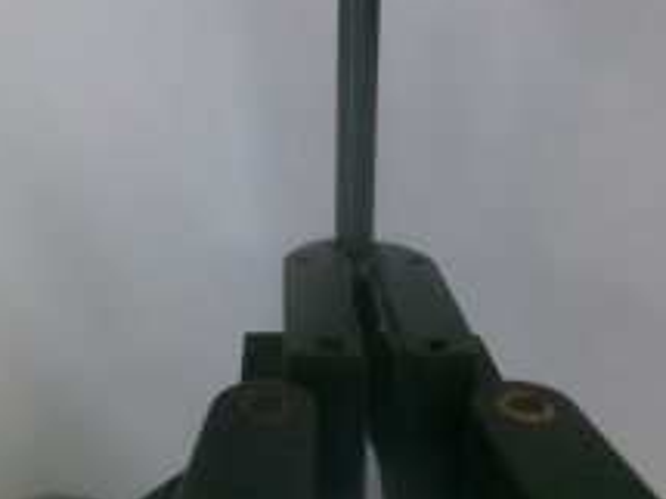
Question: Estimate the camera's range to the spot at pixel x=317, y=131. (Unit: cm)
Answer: 14.2 cm or so.

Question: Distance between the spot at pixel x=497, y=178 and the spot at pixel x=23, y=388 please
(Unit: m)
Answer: They're about 0.108 m apart.

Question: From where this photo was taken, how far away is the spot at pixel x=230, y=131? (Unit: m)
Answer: Roughly 0.142 m.

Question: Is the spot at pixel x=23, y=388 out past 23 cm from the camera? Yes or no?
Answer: No.

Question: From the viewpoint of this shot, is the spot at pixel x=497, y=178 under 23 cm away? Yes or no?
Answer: Yes.

